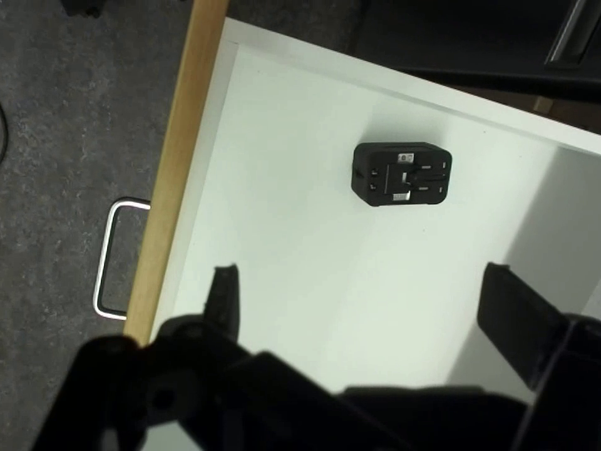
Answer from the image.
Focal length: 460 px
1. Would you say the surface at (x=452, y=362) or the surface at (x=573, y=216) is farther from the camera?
The surface at (x=452, y=362)
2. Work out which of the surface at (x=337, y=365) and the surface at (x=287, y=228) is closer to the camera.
The surface at (x=287, y=228)
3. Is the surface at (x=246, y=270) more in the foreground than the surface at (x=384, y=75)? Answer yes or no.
No
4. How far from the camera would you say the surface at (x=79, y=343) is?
About 1185 mm
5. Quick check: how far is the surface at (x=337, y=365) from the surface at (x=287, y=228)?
About 182 mm
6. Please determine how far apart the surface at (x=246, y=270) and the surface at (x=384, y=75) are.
About 236 mm
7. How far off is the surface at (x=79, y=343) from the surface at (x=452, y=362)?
About 1002 mm
